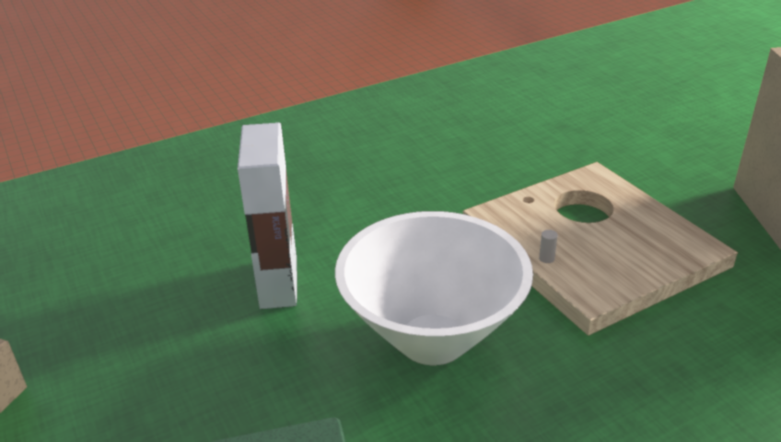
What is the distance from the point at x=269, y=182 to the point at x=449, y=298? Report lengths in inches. 4.3
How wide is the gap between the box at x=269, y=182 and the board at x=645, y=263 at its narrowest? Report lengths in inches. 4.0
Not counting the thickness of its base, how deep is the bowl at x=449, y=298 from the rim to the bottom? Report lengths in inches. 1.7
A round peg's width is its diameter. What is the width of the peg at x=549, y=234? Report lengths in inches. 0.3
